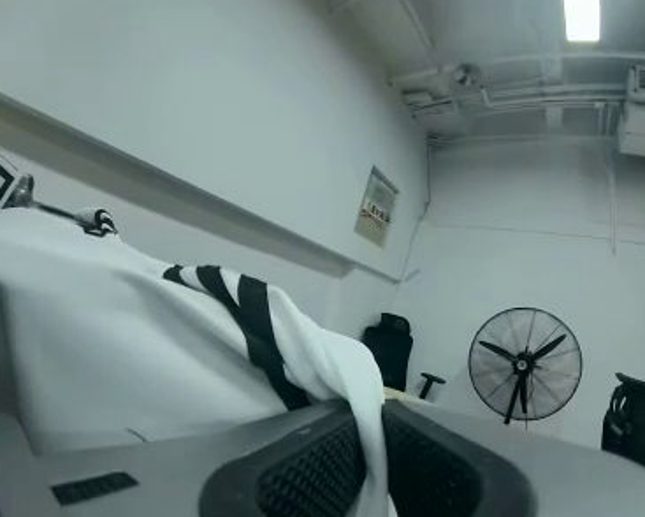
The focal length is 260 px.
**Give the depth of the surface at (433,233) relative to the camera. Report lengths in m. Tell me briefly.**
That's 2.47 m.

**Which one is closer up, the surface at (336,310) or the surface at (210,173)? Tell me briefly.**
The surface at (210,173) is closest.

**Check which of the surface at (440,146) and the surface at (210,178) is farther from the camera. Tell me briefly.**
The farther one is the surface at (440,146).

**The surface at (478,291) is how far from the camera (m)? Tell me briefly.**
2.02 m from the camera.

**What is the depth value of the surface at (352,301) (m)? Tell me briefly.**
Its depth is about 2.15 m.

